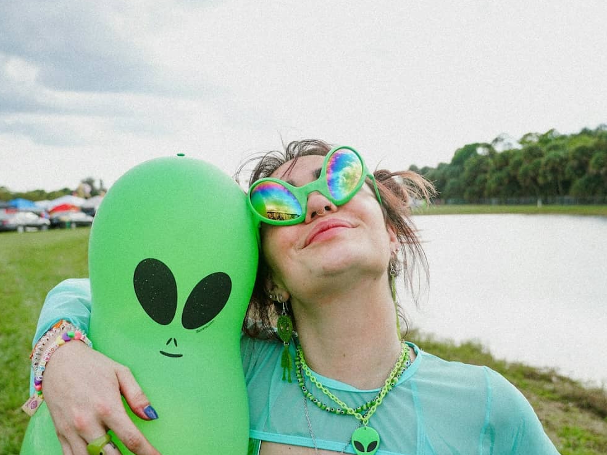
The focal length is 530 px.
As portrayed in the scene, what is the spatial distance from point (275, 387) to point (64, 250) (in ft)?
54.2

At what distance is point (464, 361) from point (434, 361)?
4597mm

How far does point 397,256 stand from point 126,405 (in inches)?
55.8

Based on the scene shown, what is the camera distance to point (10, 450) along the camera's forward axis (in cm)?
344

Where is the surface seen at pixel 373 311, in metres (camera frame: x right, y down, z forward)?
(0.25, 0.30, 1.87)

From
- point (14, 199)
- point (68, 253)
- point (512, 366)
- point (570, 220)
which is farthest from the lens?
point (14, 199)

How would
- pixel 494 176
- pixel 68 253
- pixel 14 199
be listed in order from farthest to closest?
pixel 494 176 > pixel 14 199 > pixel 68 253

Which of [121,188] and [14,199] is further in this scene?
[14,199]

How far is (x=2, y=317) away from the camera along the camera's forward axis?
7035 millimetres

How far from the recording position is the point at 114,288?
160 cm

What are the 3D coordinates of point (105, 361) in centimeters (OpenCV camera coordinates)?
(-54, 36, 146)

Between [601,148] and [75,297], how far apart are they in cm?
5499

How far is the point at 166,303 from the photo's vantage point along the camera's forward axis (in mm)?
1563

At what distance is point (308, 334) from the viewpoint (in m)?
1.95

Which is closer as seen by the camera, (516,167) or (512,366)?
(512,366)

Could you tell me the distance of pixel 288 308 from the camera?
2.16 metres

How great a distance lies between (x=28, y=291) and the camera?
359 inches

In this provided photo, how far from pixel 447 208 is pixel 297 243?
74.5 meters

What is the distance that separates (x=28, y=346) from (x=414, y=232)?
483 centimetres

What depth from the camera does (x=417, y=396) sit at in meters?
1.70

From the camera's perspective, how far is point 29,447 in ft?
4.97

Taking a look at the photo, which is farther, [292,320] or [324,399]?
[292,320]

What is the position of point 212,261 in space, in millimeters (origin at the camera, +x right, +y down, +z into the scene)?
(-271, 101, 1587)
